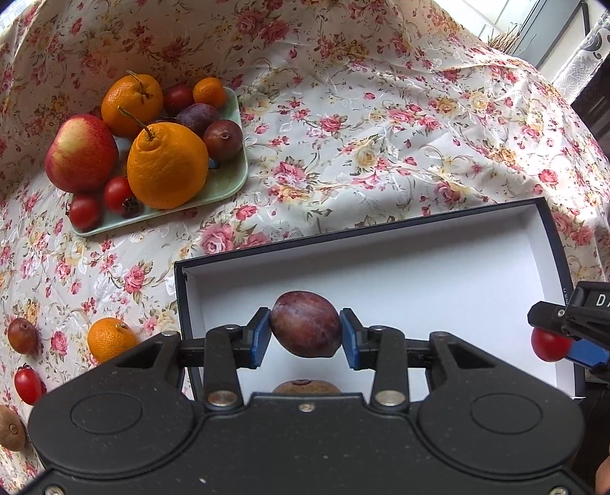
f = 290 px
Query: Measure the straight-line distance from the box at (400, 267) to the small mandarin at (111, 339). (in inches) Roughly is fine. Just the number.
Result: 9
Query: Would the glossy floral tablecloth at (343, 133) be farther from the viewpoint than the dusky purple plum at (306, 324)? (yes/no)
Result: Yes
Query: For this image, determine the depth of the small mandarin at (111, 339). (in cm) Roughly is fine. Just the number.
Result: 15
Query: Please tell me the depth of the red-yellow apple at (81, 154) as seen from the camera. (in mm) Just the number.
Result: 171
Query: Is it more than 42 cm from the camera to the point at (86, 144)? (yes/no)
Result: No
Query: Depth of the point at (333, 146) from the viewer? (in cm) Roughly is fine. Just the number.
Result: 26
